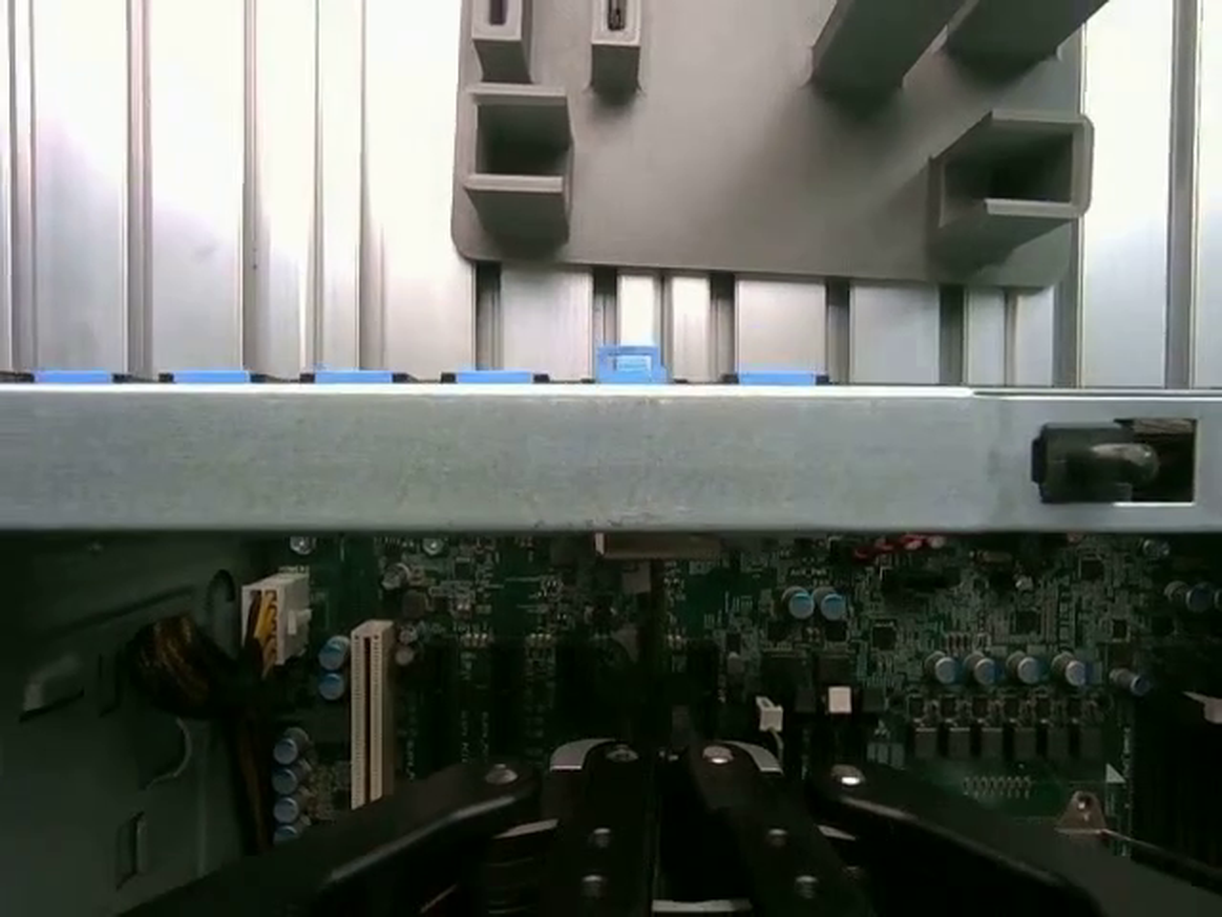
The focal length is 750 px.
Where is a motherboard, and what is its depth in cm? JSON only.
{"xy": [982, 663], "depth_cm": 23.2}
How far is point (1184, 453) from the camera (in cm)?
8.9
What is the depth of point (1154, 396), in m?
0.090
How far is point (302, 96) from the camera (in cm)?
25.3
